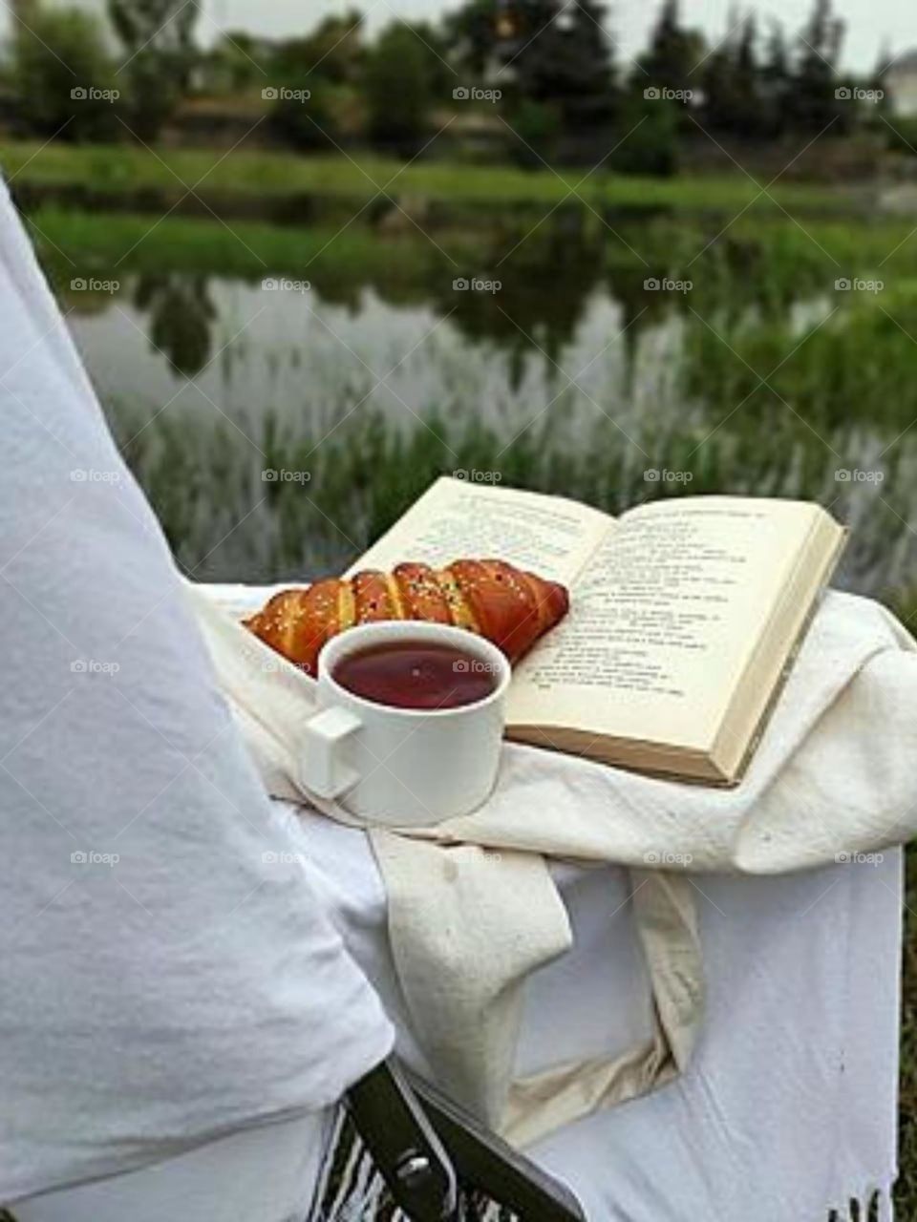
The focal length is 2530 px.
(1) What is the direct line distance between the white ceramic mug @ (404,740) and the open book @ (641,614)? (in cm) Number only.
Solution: 16
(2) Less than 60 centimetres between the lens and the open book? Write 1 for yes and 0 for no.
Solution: 0
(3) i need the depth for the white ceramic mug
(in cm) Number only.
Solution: 125
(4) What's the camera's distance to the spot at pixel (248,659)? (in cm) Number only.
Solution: 130
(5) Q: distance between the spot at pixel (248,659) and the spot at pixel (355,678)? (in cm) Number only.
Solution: 6
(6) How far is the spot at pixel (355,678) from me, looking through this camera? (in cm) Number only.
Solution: 127
